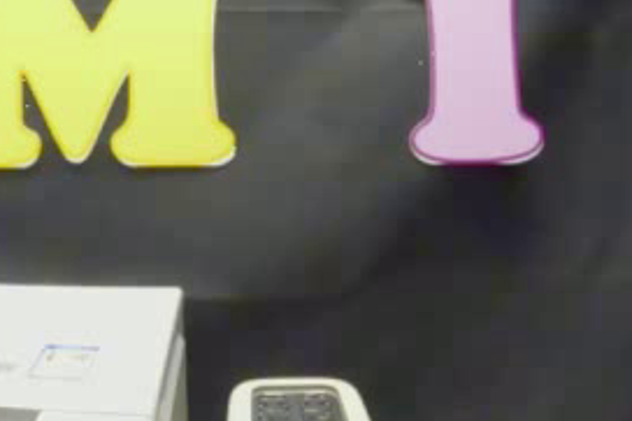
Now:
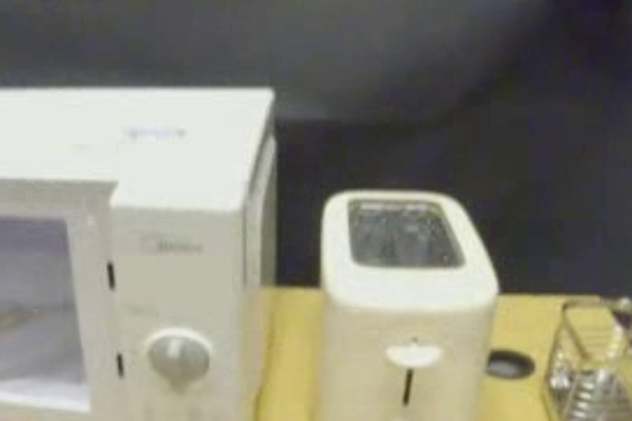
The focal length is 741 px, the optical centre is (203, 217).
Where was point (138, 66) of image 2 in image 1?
[54, 247]
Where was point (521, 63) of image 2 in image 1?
[418, 236]
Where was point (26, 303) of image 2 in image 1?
out of view
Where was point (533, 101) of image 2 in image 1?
[428, 265]
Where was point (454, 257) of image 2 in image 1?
out of view
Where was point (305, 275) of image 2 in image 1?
out of view
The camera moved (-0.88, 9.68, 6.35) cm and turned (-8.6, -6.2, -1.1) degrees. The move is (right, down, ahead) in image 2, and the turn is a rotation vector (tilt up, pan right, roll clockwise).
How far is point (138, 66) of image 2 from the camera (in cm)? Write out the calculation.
Same point in image 1: (54, 247)
Lens distortion: too large to triangulate
Estimated depth ~ 87.7 cm
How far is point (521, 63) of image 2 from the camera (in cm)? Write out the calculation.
Same point in image 1: (418, 236)
Lens distortion: too large to triangulate
Estimated depth ~ 78.2 cm
